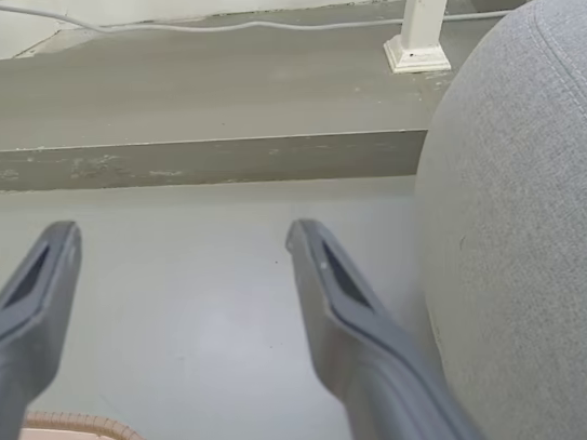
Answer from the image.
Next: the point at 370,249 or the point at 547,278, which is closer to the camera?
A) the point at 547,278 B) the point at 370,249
A

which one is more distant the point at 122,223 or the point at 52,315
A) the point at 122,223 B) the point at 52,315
A

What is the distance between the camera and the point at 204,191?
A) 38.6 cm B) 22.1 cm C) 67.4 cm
C

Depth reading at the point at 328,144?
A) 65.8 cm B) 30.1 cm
A

